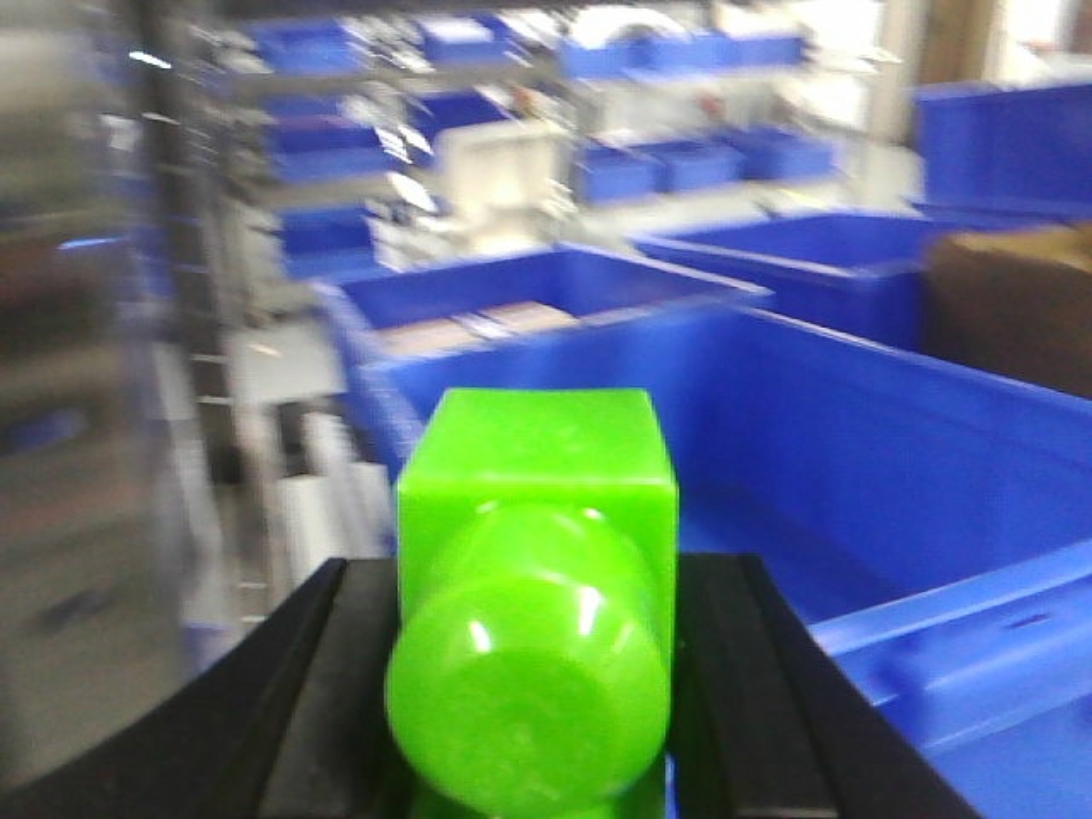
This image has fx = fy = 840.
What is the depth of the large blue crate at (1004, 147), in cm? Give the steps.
Physical size ≈ 15.9 cm
Edge pixels: (1004, 91), (1004, 210)
Size in pixels = 210 - 91 = 119 px
Depth = focal length · physical size / size in pixels = 840 · 15.9 / 119 = 112.2 cm
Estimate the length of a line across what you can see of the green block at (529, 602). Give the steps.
Physical size ≈ 3.0 cm
Edge pixels: (402, 597), (673, 609)
Size in pixels = √((673 - 402)² + (609 - 597)²) = 271 px
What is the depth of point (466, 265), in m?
1.04
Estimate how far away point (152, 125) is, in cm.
75.7
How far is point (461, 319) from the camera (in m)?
1.05
